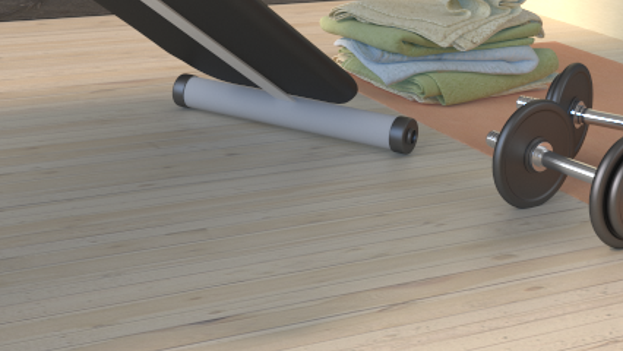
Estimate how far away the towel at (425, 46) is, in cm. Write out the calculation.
Edge pixels: (324, 30), (543, 34)
Real size ≈ 47.4 cm
Size in pixels = √((543 - 324)² + (34 - 30)²) = 219 px
Focal length ≈ 1300 px
Distance = focal length · real size / size in pixels = 1300 · 47.4 / 219 = 281.4 cm
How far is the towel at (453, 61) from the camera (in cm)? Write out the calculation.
Edge pixels: (335, 44), (535, 53)
Real size ≈ 43.0 cm
Size in pixels = √((535 - 335)² + (53 - 44)²) = 200 px
Distance = focal length · real size / size in pixels = 1300 · 43.0 / 200 = 279.5 cm
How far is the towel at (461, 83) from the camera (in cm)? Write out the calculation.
Edge pixels: (340, 65), (558, 65)
Real size ≈ 46.9 cm
Size in pixels = 558 - 340 = 218 px
Distance = focal length · real size / size in pixels = 1300 · 46.9 / 218 = 279.7 cm
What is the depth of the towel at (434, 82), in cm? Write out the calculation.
Edge pixels: (338, 63), (558, 63)
Real size ≈ 47.6 cm
Size in pixels = 558 - 338 = 220 px
Distance = focal length · real size / size in pixels = 1300 · 47.6 / 220 = 281.3 cm
